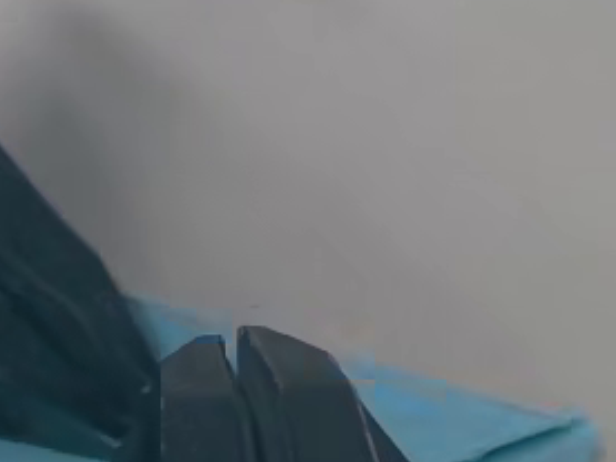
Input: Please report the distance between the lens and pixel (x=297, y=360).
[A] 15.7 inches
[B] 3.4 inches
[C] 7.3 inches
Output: B
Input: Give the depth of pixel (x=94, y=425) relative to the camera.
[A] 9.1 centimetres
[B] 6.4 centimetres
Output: A
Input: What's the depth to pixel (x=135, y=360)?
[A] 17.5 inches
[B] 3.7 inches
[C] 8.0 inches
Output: B
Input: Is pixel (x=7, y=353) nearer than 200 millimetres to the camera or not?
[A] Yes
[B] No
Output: A
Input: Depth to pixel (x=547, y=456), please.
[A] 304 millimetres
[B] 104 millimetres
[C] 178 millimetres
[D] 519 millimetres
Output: B
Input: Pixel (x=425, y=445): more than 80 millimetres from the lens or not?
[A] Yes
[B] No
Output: A
